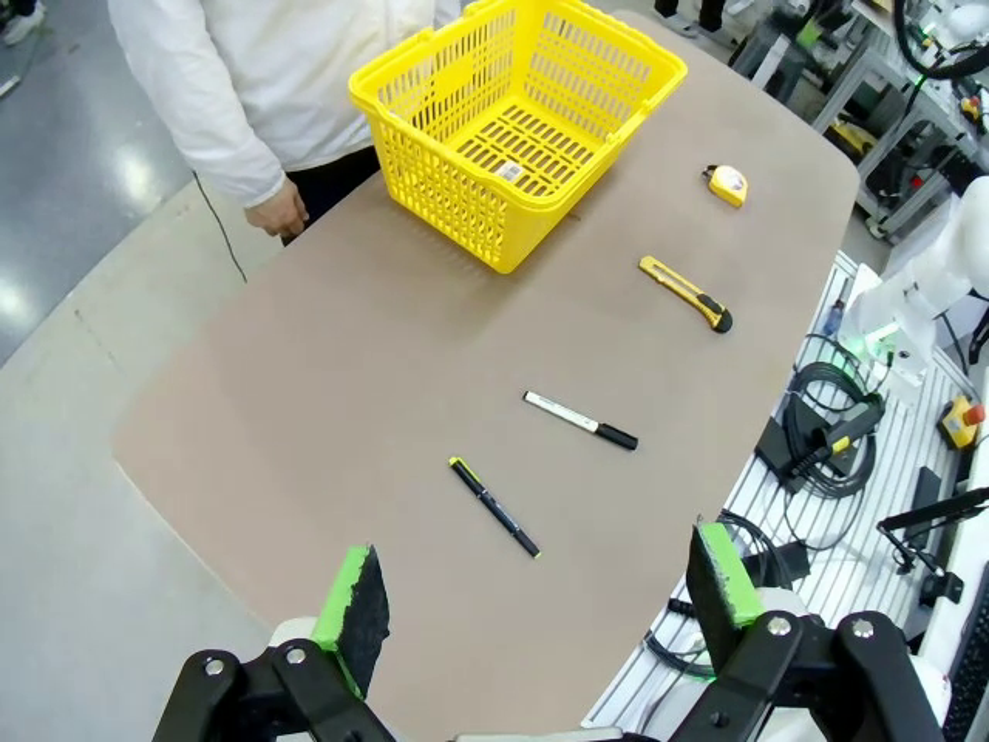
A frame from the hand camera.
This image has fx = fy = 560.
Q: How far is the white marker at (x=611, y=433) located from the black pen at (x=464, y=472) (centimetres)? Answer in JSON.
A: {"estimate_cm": 16.6}
